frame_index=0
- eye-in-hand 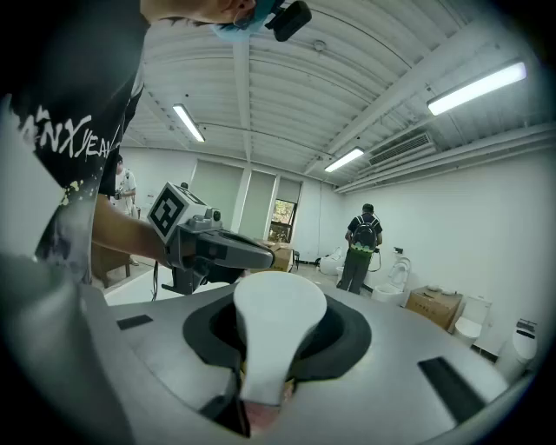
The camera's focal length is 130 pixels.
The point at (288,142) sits 279 cm from the camera.
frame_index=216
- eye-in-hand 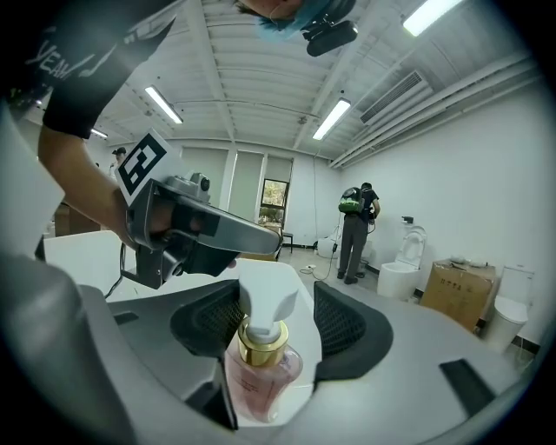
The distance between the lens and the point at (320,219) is 393 cm.
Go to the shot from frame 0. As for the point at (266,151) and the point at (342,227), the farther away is the point at (342,227).
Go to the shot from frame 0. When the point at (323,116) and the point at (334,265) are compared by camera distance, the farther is the point at (334,265).
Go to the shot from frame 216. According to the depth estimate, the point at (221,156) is 351 cm from the camera.
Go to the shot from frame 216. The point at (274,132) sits 308 cm from the camera.
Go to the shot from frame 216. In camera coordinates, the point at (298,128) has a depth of 278 cm.
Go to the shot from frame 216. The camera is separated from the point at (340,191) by 388 cm.
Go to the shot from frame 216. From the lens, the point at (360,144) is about 233 cm away.
